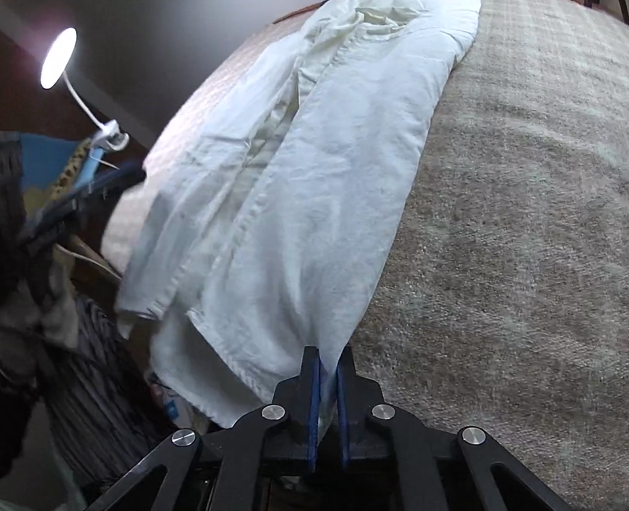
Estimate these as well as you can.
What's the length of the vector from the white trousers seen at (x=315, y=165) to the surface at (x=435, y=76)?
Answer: 0.100 m
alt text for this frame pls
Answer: Black gripper at the end of a white garment draped on textured fabric, with a lit lamp in the background.
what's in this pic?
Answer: A black two-jaw gripper is at the edge of a white garment lying over a grey-brown fabric surface.
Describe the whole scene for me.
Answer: A wrist camera looks past a black gripper at a long white piece of clothing draped over a woven grey-brown fabric surface. The gripper's jaws are at the near end of the cloth. On the left, off the fabric, there's a lit white lamp, some dark equipment and a bundle of dark strands.
